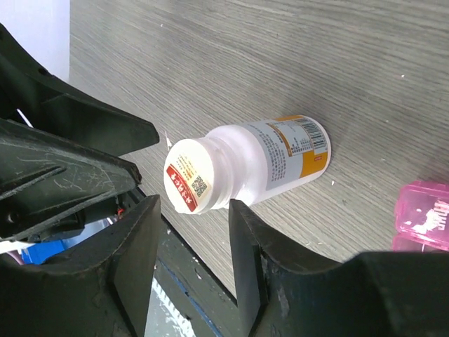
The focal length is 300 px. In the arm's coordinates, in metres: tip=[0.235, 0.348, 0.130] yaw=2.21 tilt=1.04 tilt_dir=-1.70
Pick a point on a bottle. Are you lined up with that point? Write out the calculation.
Bottle: pixel (252, 159)
Where the gripper would land if it went straight down: (198, 202)
Error right in the image ≈ 0.008 m
Error up in the image ≈ 0.019 m
Image right, in the arm's axes = (cos(yaw), sin(yaw)) = (cos(2.21), sin(2.21)) = (-0.597, 0.803)
Image up, in the arm's axes = (-sin(yaw), cos(yaw)) = (-0.803, -0.597)
Move = error right · image right + error up · image up = 0.008 · (-0.597, 0.803) + 0.019 · (-0.803, -0.597) = (-0.020, -0.005) m
Goal = tip + move = (0.235, 0.348) + (-0.020, -0.005) = (0.215, 0.343) m
Length of the move = √((-0.020)² + (-0.005)²) = 0.021 m
Lined up (within 0.02 m)? 0.021 ≥ 0.02, so no
